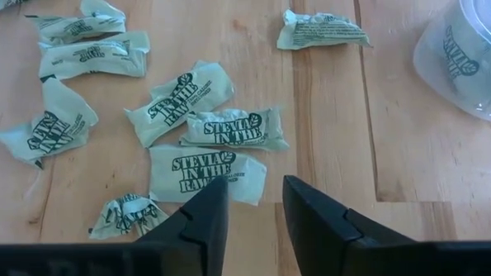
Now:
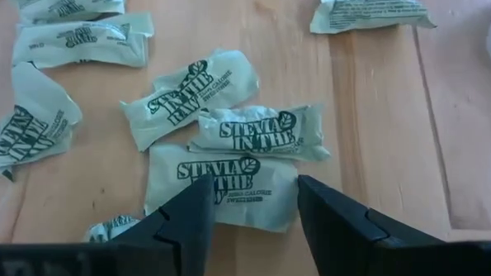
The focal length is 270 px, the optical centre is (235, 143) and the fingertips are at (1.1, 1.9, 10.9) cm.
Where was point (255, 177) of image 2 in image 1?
[232, 165]
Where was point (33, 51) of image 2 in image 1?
[55, 66]
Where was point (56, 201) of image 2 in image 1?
[77, 184]
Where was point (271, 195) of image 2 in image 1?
[244, 176]
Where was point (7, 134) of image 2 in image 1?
[37, 132]
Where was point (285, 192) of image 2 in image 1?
[254, 175]
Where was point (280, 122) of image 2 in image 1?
[250, 121]
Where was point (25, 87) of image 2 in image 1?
[53, 97]
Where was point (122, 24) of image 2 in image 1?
[124, 40]
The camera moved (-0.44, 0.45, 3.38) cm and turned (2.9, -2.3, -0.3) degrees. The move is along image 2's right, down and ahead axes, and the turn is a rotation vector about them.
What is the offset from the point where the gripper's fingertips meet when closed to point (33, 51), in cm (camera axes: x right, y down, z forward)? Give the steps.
In image 1: (55, 66)
Lens distortion: small
Corrected for the turn = (55, 66) rotated by (-2.9, 2.3, 0.3) degrees = (73, 81)
Shift in x = 73 - 33 = 40 px
Pixels from centre = 73 - 235 = -162 px
Depth = (focal length · move right - pixels from centre · move ahead) / shift = (270 · (-0.44) - (-162) · 3.38) / 40 = (-118.8 - (-547.56)) / 40 = 428.76 / 40 = 10.7 cm
Right of the camera = (x - centre x) · depth / focal length = (33 - 235) · 10.7 / 270 = -8.0 cm
Down from the camera = (y - centre y) · depth / focal length = (51 - 143) · 10.7 / 270 = -3.6 cm
Offset = (right, down, depth) - fingertips = (-8.0, -3.6, 10.7) - (1.1, 1.9, 10.9) = (-9.1, -5.5, -0.2) cm
If I closed now, would that point be between the fingertips? no
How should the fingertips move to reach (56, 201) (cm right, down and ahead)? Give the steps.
In image 1: (77, 184)
Lens distortion: small
Corrected for the turn = (77, 184) rotated by (-2.9, 2.3, 0.3) degrees = (90, 196)
Shift in x = 90 - 56 = 34 px
Pixels from centre = 90 - 235 = -145 px
Depth = (focal length · move right - pixels from centre · move ahead) / shift = (270 · (-0.44) - (-145) · 3.38) / 34 = (-118.8 - (-490.1)) / 34 = 371.3 / 34 = 10.9 cm
Right of the camera = (x - centre x) · depth / focal length = (56 - 235) · 10.9 / 270 = -7.2 cm
Down from the camera = (y - centre y) · depth / focal length = (201 - 143) · 10.9 / 270 = 2.3 cm
Offset = (right, down, depth) - fingertips = (-7.2, 2.3, 10.9) - (1.1, 1.9, 10.9) = (-8.3, 0.4, 0.0) cm
If I closed now, would that point be between the fingertips? no
